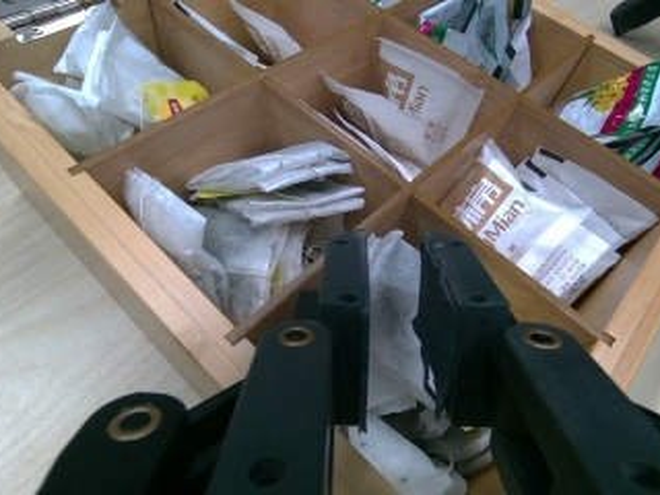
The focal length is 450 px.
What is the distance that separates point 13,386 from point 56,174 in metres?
0.090

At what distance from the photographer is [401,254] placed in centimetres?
11.6

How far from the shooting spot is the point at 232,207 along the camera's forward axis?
0.465 ft

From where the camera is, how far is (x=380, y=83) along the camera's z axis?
0.648 feet

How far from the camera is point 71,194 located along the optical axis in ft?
0.417

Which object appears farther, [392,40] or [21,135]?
[392,40]

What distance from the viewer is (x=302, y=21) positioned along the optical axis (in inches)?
8.82

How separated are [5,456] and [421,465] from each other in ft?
0.462

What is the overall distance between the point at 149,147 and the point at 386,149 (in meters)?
0.092

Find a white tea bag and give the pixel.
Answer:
(397, 310)

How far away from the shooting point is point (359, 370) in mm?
75

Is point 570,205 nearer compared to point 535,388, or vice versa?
point 535,388

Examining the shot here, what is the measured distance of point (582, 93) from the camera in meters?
0.196

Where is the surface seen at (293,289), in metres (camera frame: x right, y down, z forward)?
(-0.008, 0.009, 0.099)

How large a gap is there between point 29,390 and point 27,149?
90 millimetres

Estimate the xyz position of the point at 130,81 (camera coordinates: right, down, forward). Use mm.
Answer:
(-70, -59, 162)

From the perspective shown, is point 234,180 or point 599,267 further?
point 599,267

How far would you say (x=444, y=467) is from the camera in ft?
0.389
